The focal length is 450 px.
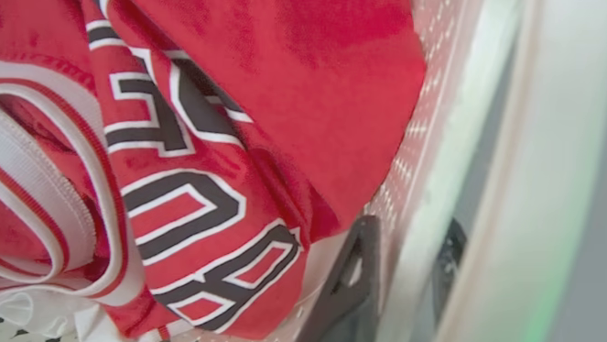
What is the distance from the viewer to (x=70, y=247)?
7.23 inches

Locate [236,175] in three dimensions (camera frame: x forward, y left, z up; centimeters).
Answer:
(15.2, 2.1, -0.2)

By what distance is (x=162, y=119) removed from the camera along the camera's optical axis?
157 mm

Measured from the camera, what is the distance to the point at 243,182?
0.151 metres

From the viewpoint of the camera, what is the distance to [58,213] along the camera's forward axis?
18.1cm

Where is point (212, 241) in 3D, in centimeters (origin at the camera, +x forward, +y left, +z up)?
(15.0, 2.8, -2.2)

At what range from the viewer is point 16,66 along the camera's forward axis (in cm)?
17.6

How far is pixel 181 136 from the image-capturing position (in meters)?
0.156

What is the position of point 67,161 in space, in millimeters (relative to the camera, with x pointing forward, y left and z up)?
(179, 82, 3)

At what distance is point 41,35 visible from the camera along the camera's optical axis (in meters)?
0.178

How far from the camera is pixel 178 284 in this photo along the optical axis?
154mm

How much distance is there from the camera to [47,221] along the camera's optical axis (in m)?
0.179
